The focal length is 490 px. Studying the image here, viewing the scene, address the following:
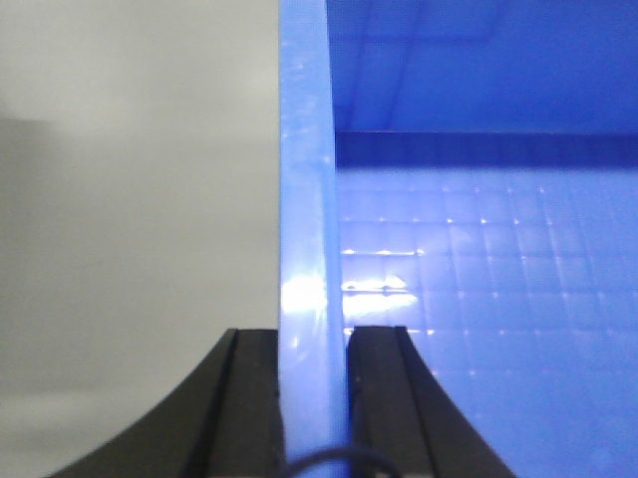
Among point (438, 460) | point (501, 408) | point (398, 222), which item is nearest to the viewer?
point (438, 460)

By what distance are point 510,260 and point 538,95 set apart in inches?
4.20

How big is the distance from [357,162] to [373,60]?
0.226 feet

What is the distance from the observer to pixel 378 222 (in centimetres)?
32.0

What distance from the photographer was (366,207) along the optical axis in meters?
0.324

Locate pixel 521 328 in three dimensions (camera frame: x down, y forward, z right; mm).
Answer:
(61, 276, 119)

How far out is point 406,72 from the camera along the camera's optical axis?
301mm

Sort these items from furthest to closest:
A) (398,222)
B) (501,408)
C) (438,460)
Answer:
(398,222)
(501,408)
(438,460)

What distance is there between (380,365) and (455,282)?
20.7 centimetres

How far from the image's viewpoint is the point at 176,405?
8.0cm

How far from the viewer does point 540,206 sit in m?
0.304

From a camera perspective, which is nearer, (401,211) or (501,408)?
(501,408)

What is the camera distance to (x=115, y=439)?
0.071 metres

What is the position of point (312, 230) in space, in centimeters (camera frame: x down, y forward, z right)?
(0.3, 10.1, 0.1)

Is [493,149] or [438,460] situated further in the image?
[493,149]

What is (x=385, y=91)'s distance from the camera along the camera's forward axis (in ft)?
1.014

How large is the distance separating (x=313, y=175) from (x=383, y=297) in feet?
0.621

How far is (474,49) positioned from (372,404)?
257 mm

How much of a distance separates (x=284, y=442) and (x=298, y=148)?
6.1cm

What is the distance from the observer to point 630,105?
1.086 ft

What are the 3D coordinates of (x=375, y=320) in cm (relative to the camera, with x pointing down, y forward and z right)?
(5.7, 27.5, 3.8)

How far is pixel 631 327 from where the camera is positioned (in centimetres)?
30.7
